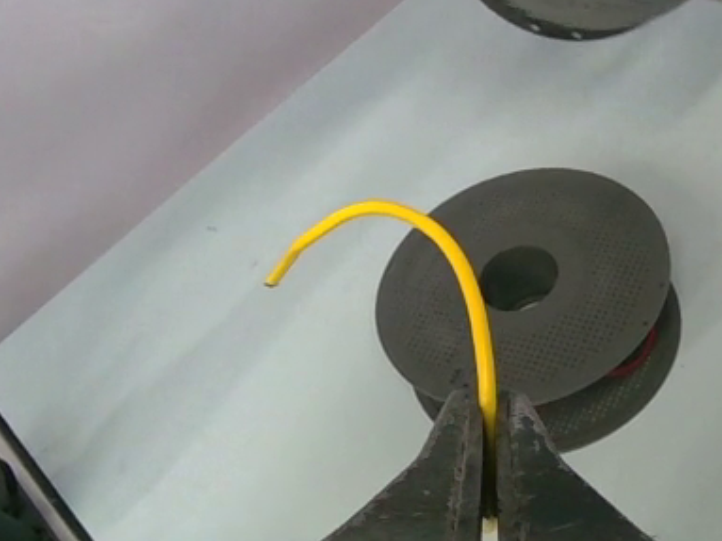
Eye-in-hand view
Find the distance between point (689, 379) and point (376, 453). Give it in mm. 218 millimetres
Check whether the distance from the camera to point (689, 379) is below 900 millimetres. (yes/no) yes
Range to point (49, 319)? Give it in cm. 81.5 centimetres
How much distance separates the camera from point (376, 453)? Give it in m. 0.563 metres
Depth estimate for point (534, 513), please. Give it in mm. 85 millimetres
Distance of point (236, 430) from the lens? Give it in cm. 62.9 centimetres
